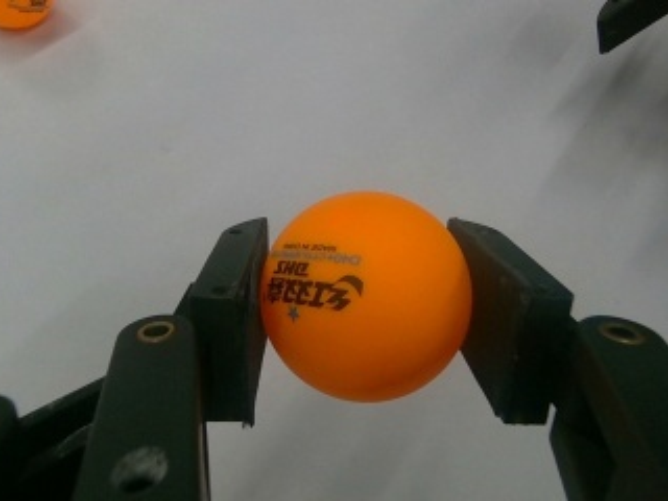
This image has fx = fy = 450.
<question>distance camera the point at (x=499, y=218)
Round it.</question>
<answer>roughly 0.21m</answer>
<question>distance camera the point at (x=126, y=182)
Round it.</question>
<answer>roughly 0.18m</answer>
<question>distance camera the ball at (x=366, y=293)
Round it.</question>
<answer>roughly 0.08m</answer>
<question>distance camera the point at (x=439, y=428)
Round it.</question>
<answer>roughly 0.16m</answer>
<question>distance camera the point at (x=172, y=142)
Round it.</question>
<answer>roughly 0.19m</answer>
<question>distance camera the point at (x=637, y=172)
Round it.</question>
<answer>roughly 0.23m</answer>
